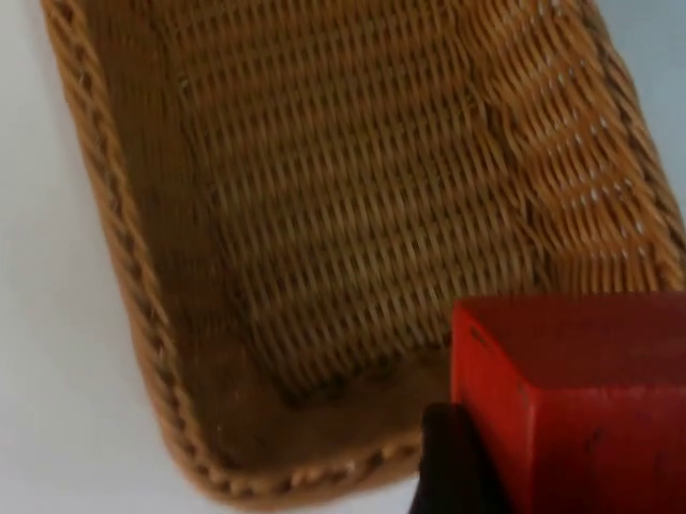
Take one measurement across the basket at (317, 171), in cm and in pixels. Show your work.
Physical span ≈ 19.5 cm
Edges: (115, 268), (643, 123)
Span in the image = √((643 − 115)² + (268 − 123)²) = 548 px
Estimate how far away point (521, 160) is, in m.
0.287
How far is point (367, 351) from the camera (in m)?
0.276
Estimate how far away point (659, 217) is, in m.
0.235
